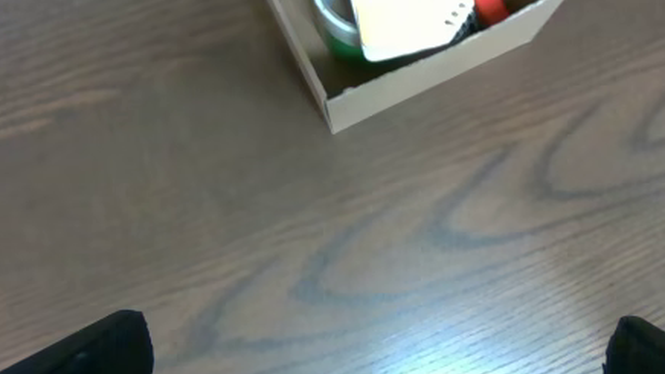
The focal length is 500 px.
Q1. What distance separates pixel [276, 339] from the camera?
A1. 400 mm

Q2. Please estimate how far pixel [276, 339] lies from pixel [121, 34].
A2. 291 mm

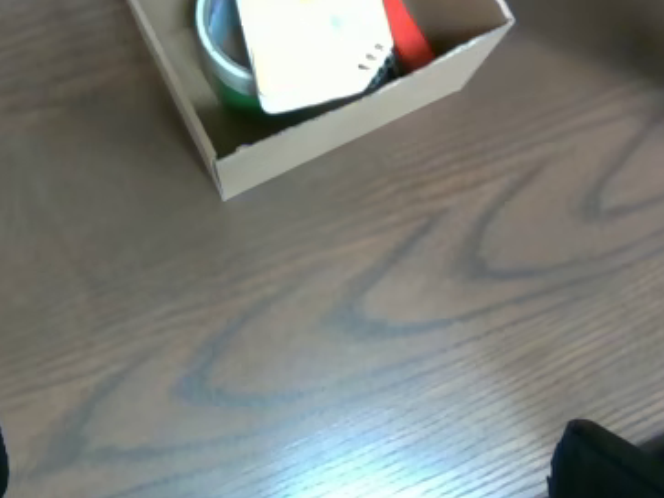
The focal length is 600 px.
Q3. What distance separates pixel [238, 160] from the camera?
A3. 328 mm

Q4. Please estimate how far pixel [72, 140] lies from pixel [6, 118].
A4. 51 mm

